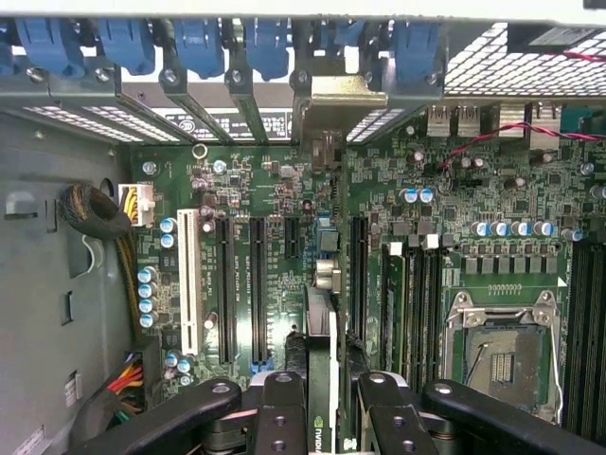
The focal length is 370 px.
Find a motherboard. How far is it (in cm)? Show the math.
Pixel: (440, 263)
Edge pixels: (138, 253), (570, 279)
Size in the image = sqrt((570 - 138)**2 + (279 - 253)**2) = 433 px
True size ~ 27.4 cm
Depth = focal length * true size / size in the image = 370 * 27.4 / 433 = 23.4 cm
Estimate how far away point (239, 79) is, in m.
0.115
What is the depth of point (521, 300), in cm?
23.8
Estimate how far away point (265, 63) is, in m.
0.106
